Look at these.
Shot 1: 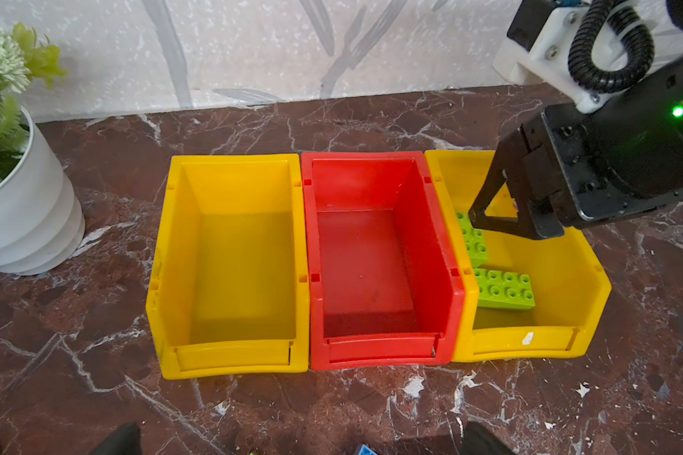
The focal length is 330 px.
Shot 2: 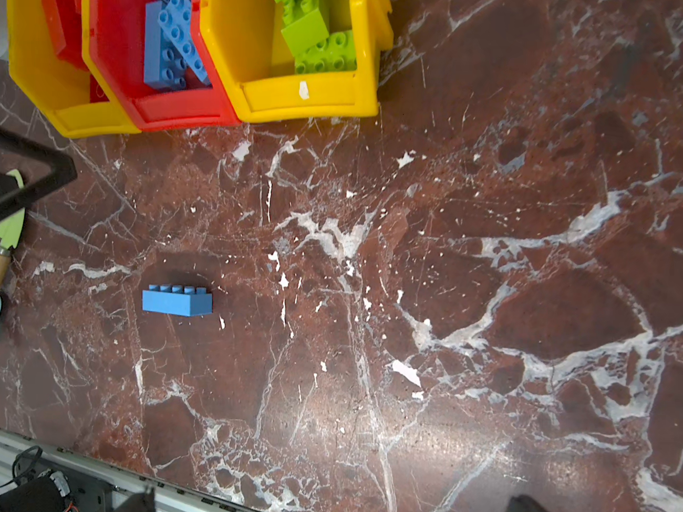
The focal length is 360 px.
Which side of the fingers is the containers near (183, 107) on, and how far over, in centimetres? left: 12.0 cm
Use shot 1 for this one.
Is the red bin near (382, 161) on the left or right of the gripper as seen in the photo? right
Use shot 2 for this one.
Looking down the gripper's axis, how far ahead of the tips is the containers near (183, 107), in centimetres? about 29.5 cm
